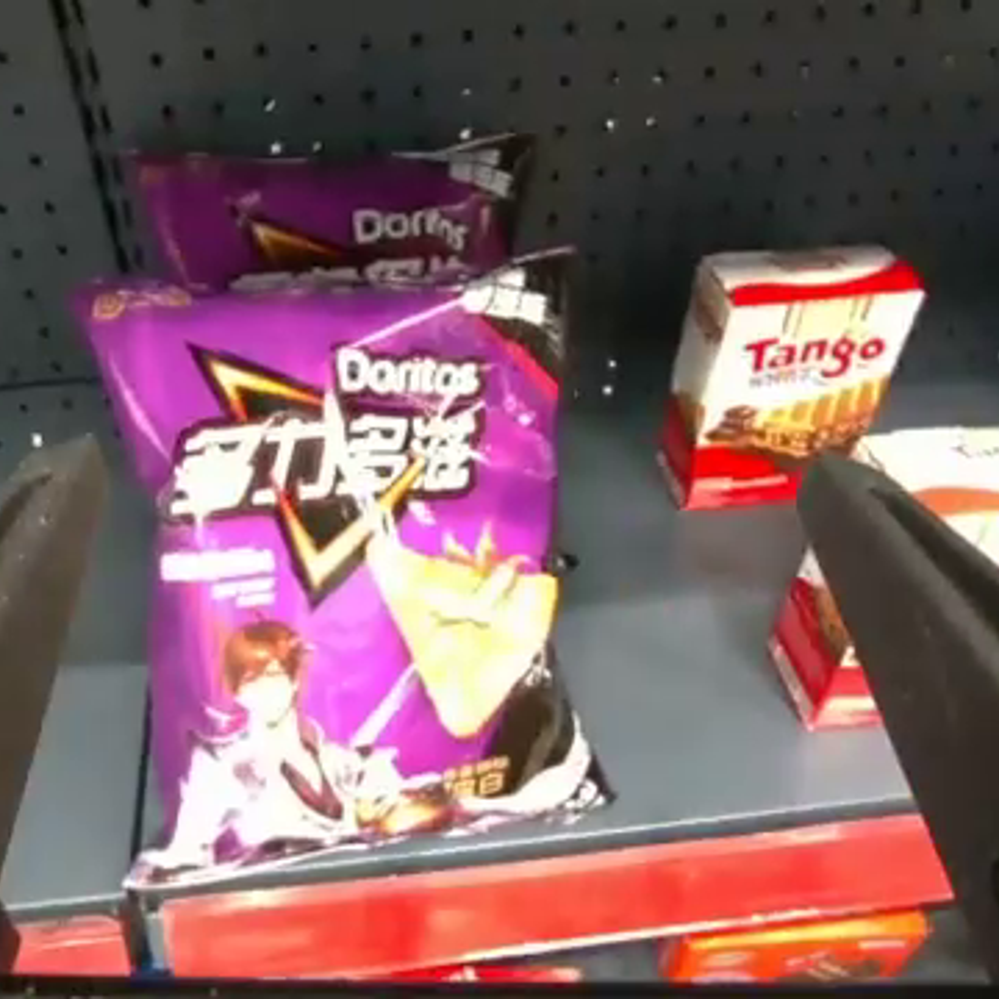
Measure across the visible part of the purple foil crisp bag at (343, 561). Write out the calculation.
Physical size: about 21.3 cm
Endpoints: (323, 290), (364, 840)
Apparent size = sqrt((364 - 323)^2 + (840 - 290)^2) = 552 px
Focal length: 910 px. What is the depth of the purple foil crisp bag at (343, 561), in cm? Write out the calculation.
Distance = focal length * physical size / apparent size = 910 * 21.3 / 552 = 35.1 cm
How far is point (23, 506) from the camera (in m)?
0.108
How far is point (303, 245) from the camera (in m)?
0.419
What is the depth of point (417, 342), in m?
0.349
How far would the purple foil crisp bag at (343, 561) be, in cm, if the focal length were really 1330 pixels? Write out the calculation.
Distance = focal length * physical size / apparent size = 1330 * 21.3 / 552 = 51.3 cm
